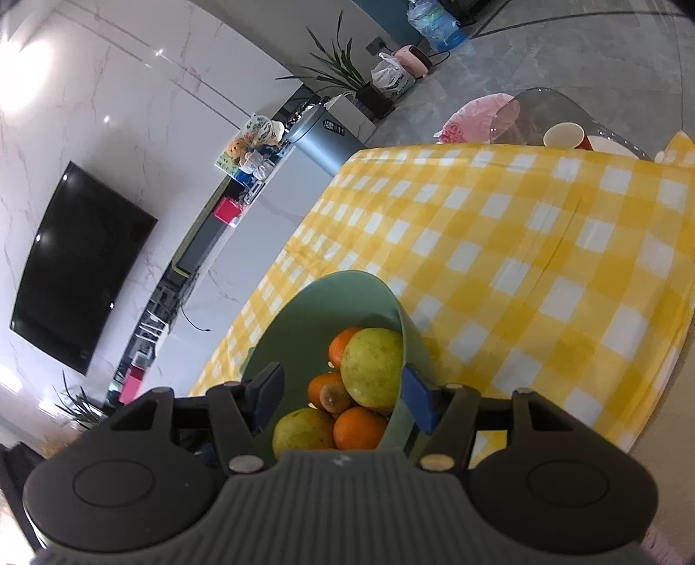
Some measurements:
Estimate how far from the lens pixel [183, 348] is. ~1.77 m.
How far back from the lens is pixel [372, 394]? ~0.22 m.
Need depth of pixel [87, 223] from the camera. ~1.44 m.
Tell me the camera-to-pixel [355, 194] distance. ~0.52 m.
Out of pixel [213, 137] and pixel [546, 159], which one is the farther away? Pixel [213, 137].
